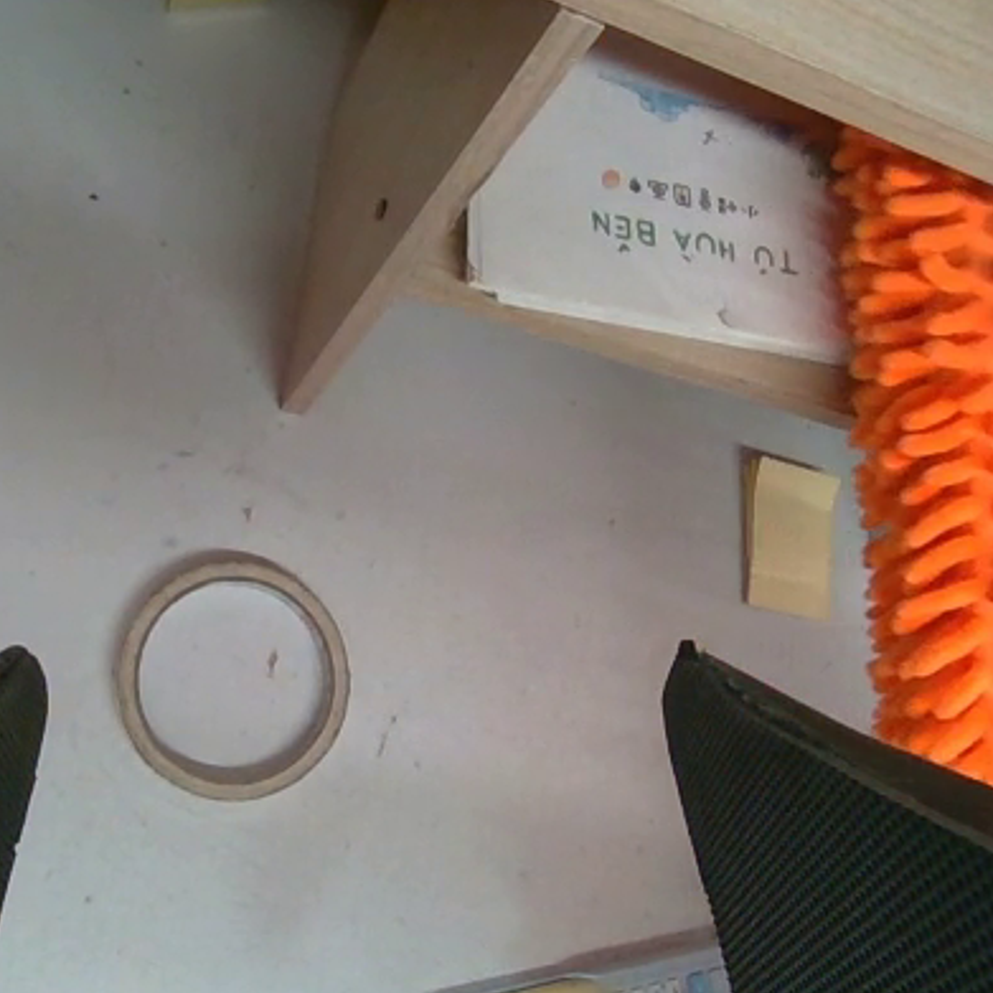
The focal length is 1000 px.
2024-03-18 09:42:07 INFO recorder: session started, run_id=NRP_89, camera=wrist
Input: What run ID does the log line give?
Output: The run ID is NRP_89.
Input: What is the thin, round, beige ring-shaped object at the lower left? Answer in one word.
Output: Tape
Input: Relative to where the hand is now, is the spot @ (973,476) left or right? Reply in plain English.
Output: Measured against the claw, the spot @ (973,476) lies right.
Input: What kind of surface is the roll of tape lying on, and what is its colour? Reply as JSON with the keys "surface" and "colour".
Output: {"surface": "smooth flat surface with small marks", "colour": "whitish grey"}
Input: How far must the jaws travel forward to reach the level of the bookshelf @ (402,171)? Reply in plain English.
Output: Along the gripper's pointing direction, the bookshelf @ (402,171) lies ahead of the fingertips by 8.4 inches.
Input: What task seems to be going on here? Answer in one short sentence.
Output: The open gripper seems to be reaching toward the ring-shaped roll on the surface, perhaps to pick it up.
